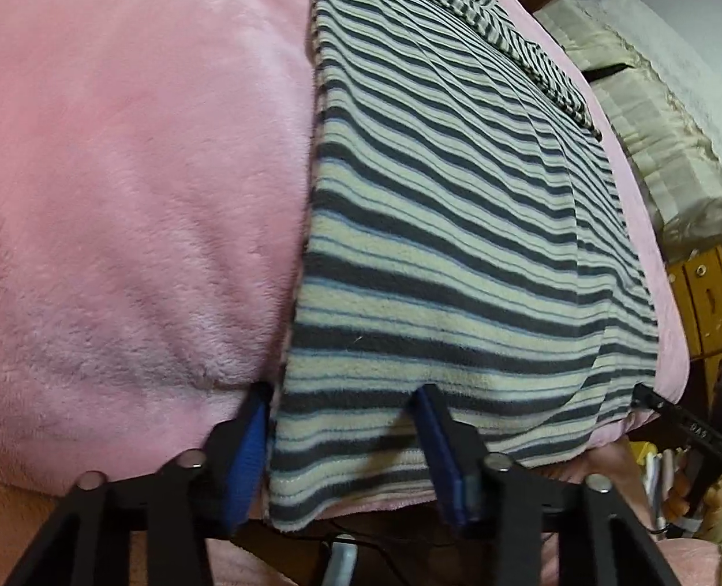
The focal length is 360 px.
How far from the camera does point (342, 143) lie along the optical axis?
0.114m

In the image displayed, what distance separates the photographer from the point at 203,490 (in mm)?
63

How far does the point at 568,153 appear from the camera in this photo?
261 mm

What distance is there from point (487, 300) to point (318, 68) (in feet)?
0.388

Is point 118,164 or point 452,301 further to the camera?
point 452,301

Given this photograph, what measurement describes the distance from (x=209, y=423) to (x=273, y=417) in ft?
0.060

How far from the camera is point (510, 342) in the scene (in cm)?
14.0

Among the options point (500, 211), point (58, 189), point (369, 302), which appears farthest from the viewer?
point (500, 211)

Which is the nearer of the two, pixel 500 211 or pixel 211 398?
pixel 211 398

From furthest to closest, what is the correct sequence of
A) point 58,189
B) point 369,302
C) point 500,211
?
point 500,211
point 369,302
point 58,189

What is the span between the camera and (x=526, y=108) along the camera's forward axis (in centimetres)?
23.8

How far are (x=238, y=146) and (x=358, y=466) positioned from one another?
0.110 m

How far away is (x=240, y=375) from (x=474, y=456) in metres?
0.066

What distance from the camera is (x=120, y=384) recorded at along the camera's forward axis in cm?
7.1

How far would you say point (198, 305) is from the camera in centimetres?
8.3

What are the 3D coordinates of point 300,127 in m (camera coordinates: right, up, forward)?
(-0.020, 0.056, 0.109)

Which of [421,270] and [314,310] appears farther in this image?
[421,270]

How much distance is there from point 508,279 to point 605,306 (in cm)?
10.8

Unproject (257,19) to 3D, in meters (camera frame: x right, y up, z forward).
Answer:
(-0.042, 0.116, 0.112)

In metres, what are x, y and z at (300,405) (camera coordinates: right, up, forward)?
(-0.017, -0.032, 0.096)

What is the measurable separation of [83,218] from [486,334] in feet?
0.462

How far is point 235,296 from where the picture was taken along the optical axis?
9.0cm

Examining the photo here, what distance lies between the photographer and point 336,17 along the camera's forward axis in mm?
149
